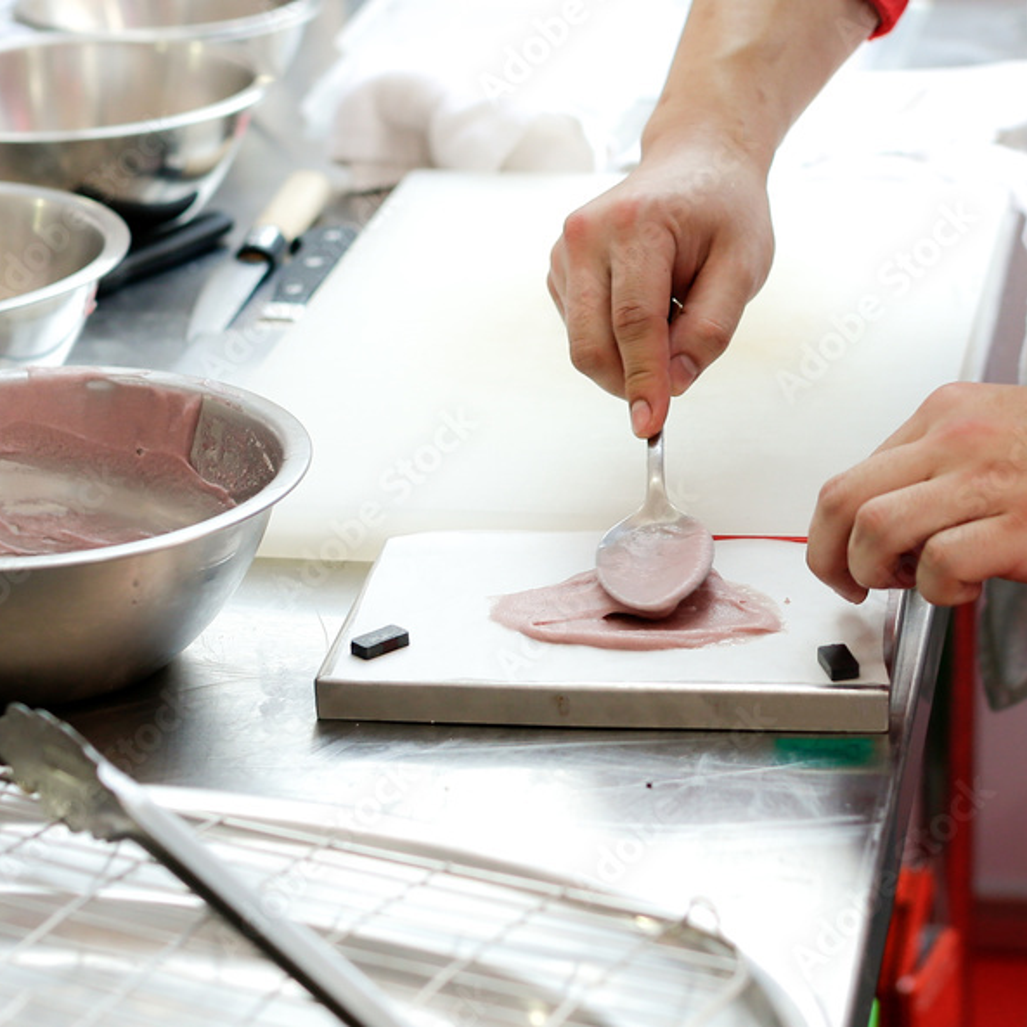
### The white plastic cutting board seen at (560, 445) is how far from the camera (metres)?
Close to 1.100 metres.

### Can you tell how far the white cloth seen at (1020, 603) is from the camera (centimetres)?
About 121.6 centimetres from the camera.

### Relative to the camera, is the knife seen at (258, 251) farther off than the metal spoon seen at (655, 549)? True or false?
true

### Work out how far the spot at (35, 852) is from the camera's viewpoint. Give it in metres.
0.841 metres, roughly.

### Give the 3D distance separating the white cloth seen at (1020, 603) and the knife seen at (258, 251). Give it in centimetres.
About 45.1 centimetres apart.

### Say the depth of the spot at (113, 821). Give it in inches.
Estimated at 30.5 inches.

